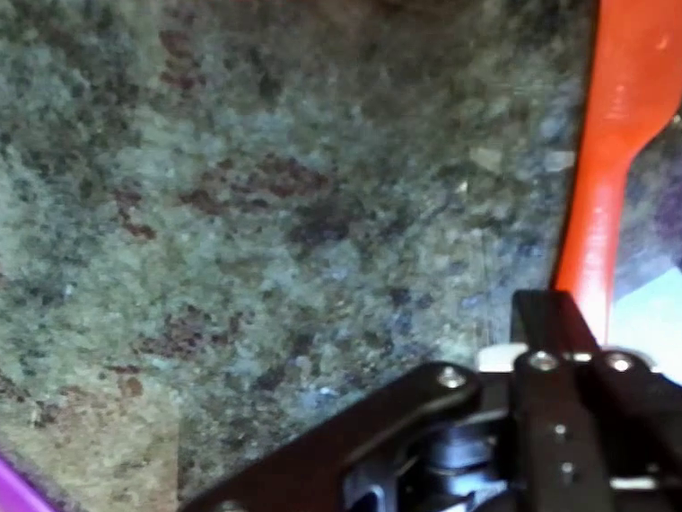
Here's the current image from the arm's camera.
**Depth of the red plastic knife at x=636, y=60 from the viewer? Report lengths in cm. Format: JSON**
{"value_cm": 15.0}

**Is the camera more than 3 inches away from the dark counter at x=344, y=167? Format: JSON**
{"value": true}

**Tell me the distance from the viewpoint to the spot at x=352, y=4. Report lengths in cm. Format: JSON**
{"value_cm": 15.5}

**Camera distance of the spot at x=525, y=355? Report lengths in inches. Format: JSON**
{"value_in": 4.9}

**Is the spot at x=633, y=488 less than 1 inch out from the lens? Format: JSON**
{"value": false}

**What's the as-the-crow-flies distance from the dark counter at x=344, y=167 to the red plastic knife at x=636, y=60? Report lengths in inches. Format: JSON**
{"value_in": 3.0}

